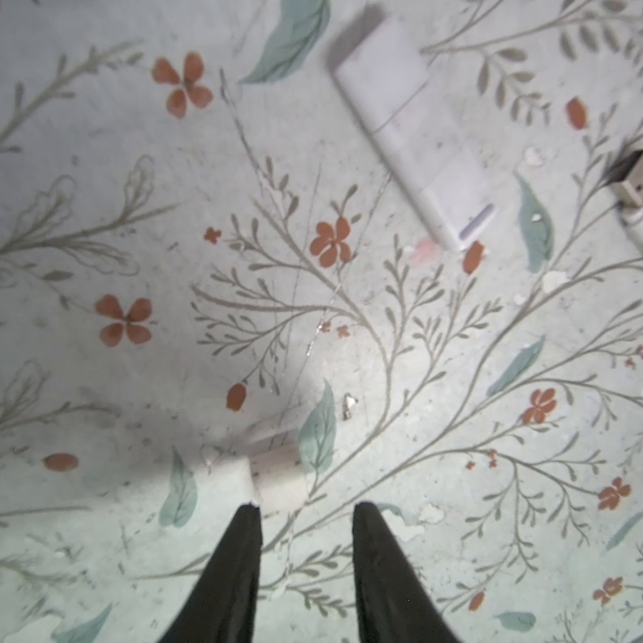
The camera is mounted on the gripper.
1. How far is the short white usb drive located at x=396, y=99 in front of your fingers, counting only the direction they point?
About 45 millimetres along the axis.
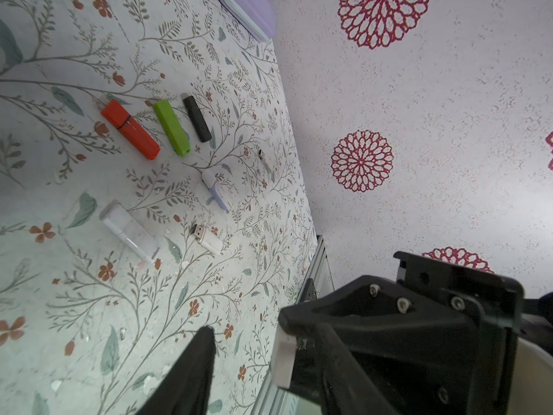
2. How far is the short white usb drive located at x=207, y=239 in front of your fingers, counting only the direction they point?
About 167 millimetres along the axis.
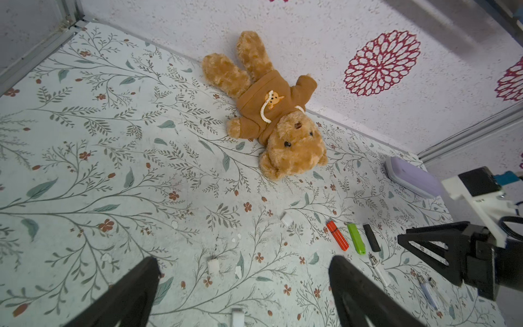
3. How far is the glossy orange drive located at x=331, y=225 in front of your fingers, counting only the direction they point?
About 216 millimetres along the axis.
